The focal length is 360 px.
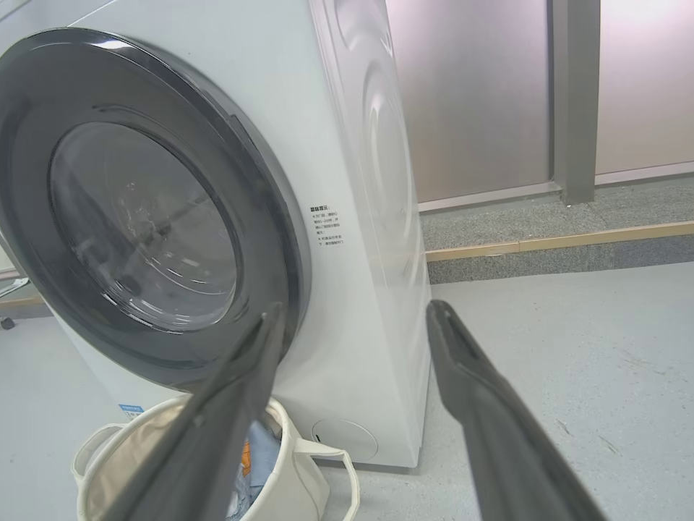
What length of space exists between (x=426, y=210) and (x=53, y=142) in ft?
3.541

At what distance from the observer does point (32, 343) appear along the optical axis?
153.2cm

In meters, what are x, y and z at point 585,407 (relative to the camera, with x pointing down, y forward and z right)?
(0.274, 0.639, 0.443)

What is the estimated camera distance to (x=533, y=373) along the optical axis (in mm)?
740

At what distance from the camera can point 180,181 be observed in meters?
0.450

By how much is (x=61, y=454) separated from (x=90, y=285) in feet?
2.058

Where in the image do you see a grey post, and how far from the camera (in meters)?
[574,102], 1.016 meters

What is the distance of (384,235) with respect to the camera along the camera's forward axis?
0.498 meters

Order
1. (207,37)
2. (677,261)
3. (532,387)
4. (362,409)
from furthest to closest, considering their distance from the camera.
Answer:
(677,261)
(532,387)
(362,409)
(207,37)

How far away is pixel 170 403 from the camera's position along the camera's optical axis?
1.966 feet

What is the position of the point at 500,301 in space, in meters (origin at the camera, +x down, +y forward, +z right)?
(0.116, 0.990, 0.432)

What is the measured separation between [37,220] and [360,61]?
527mm

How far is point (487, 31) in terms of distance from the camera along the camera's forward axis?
1.058 meters

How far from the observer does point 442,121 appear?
120.9cm

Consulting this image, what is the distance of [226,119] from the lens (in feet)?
1.144

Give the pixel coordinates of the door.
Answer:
[11,181]

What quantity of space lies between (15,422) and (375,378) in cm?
123.7

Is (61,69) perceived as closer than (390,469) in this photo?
Yes

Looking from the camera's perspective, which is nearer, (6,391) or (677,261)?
(677,261)
